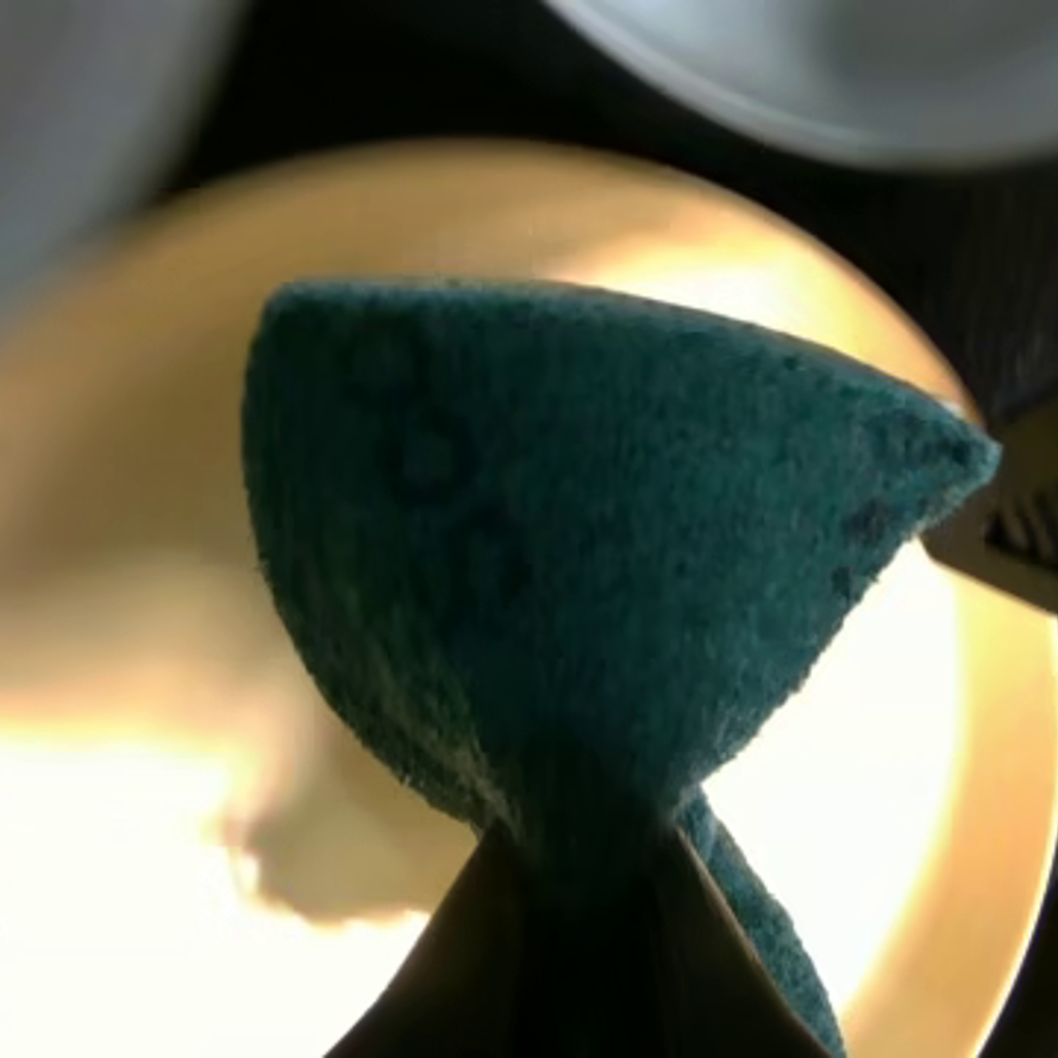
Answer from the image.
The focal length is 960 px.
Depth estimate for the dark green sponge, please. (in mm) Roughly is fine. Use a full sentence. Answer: The dark green sponge has a depth from the camera of 78 mm.
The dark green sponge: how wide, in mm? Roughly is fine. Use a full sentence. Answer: A gripper closing on the dark green sponge needs an opening of about 60 mm.
